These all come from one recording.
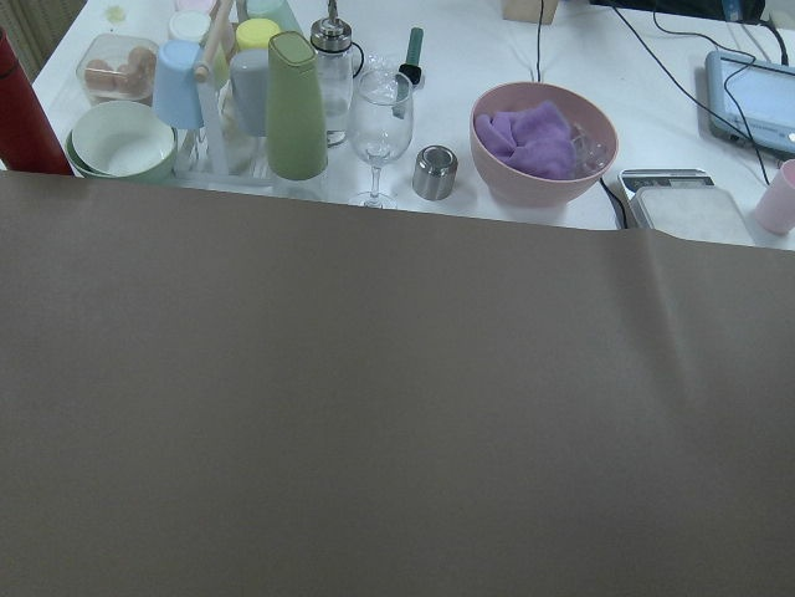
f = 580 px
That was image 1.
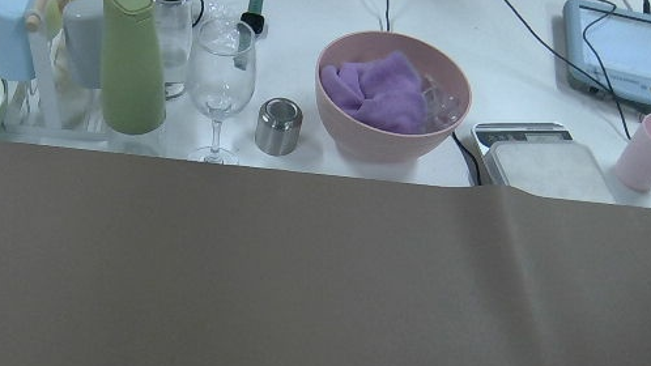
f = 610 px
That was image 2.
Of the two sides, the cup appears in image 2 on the left.
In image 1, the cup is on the left.
